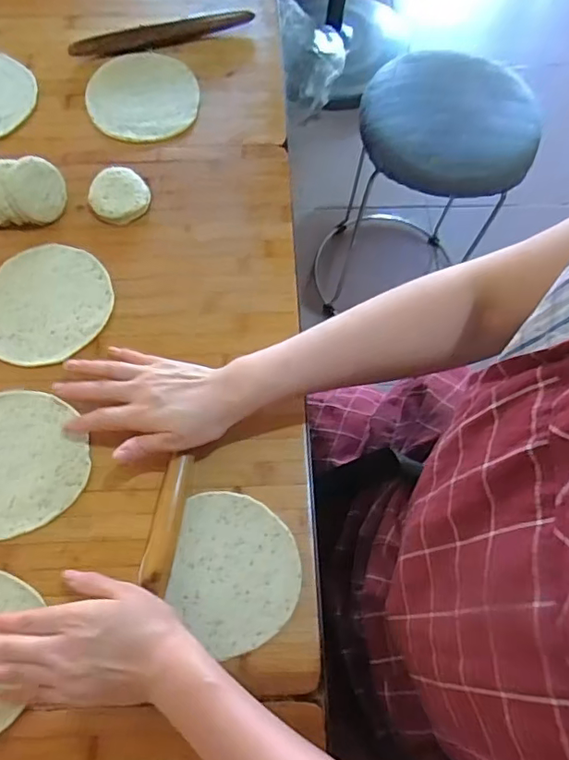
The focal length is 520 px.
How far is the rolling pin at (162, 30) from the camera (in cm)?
63.9
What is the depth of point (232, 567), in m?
0.44
